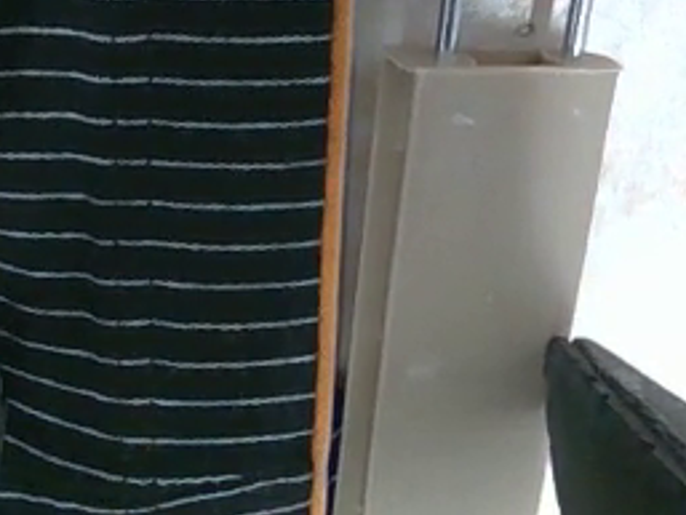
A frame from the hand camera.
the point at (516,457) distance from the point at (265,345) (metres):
0.040
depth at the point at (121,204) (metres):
0.137
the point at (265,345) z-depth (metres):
0.146
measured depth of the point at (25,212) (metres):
0.138
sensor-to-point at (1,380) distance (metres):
0.144
